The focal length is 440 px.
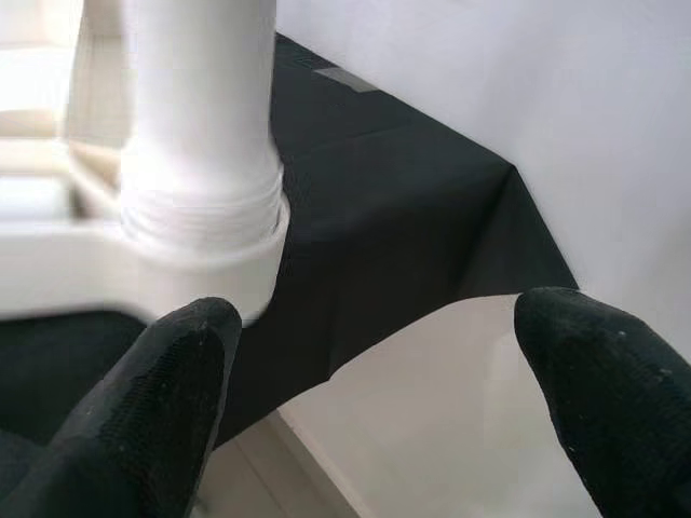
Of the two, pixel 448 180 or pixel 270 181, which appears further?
pixel 448 180

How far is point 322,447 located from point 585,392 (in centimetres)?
80.3

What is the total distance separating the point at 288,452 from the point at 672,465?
0.891 m

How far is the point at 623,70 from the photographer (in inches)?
11.05

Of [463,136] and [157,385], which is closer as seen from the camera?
[157,385]

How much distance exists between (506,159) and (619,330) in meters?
0.313

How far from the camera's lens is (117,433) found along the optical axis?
0.059 metres

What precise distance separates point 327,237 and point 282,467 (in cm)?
74.0

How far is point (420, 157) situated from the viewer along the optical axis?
34.5 centimetres

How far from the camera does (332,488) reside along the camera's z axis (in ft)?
2.677

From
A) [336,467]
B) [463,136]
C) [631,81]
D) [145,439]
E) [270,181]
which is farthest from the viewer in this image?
[336,467]

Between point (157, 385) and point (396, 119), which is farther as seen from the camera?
point (396, 119)

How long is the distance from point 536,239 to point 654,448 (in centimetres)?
31.6

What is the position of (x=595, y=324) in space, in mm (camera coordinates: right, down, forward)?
(43, 11, 77)

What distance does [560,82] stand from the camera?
0.311m

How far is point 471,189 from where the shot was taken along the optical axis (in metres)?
0.339

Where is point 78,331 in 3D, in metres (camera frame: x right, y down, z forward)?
(-0.115, 0.030, 0.187)

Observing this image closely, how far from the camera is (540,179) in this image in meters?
0.344

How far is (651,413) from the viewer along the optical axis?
63 mm

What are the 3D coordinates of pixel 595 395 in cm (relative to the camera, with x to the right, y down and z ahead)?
(4.1, 2.2, 7.3)

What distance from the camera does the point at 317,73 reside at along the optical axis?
0.441m

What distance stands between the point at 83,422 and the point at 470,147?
358 mm

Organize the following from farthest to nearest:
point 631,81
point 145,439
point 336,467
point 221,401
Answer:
point 336,467, point 631,81, point 221,401, point 145,439
